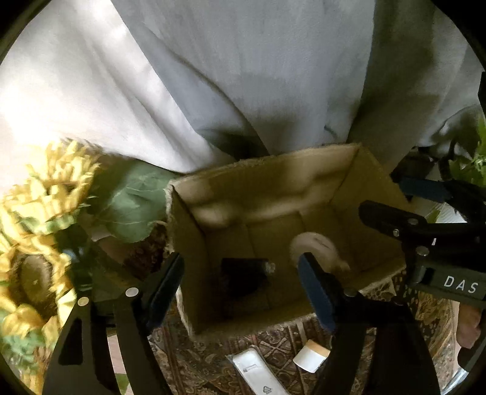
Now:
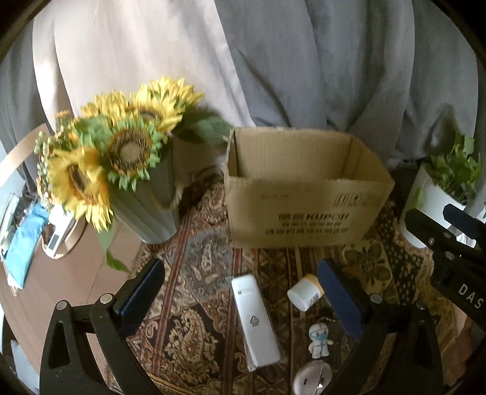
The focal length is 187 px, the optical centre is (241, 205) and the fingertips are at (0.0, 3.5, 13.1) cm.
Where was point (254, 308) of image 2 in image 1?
[264, 380]
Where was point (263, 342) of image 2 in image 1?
out of view
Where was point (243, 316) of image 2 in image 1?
[255, 388]
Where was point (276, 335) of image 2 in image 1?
[289, 392]
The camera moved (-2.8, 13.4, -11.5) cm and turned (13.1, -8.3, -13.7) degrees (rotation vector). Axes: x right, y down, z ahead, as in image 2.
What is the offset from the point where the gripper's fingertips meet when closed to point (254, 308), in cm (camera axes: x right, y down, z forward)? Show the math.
Match in image 1: (264, 380)
Lens distortion: too large to triangulate
Estimated depth ≈ 22.3 cm
Right of the camera ≈ 1.8 cm
Down from the camera ≈ 13.7 cm
From the fingertips = (right, down, depth) − fingertips = (1.8, 13.7, 22.3) − (0.0, 3.5, 13.1) = (1.8, 10.2, 9.2) cm
Would closing now pinch that exact spot? no
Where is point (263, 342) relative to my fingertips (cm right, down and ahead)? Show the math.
Match in image 1: out of view, so can't triangulate
Estimated depth ≈ 18.8 cm
Right of the camera ≈ 2.8 cm
Down from the camera ≈ 17.1 cm
From the fingertips = (right, down, depth) − fingertips = (2.8, 17.1, 18.8) − (0.0, 3.5, 13.1) = (2.8, 13.6, 5.7) cm
Would closing now pinch that exact spot? no
